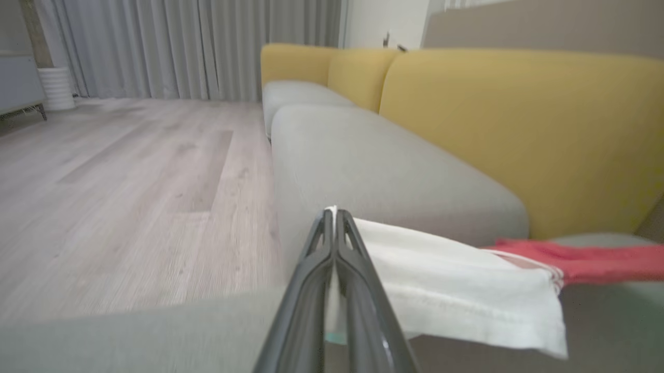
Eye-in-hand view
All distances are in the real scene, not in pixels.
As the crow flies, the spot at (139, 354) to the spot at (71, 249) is 87 cm.
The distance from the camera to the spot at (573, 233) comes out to 57 cm.
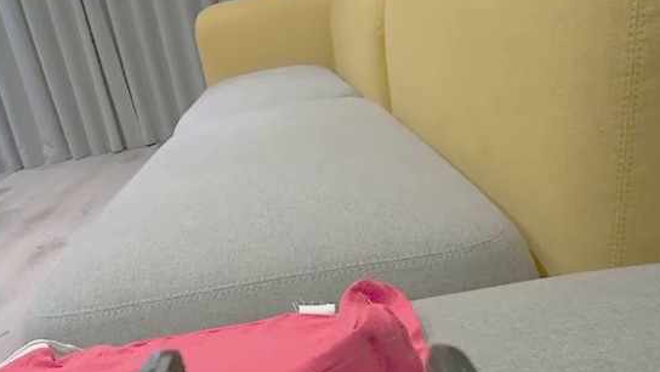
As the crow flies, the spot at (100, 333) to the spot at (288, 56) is 238 cm.
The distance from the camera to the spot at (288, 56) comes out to 284 cm.
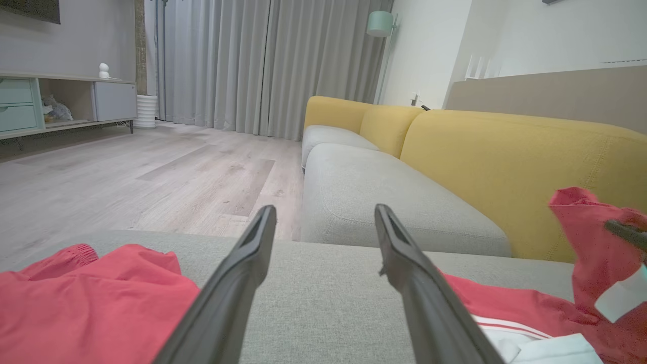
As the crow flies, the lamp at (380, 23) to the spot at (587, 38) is 208 cm.
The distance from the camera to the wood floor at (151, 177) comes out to 147 cm.
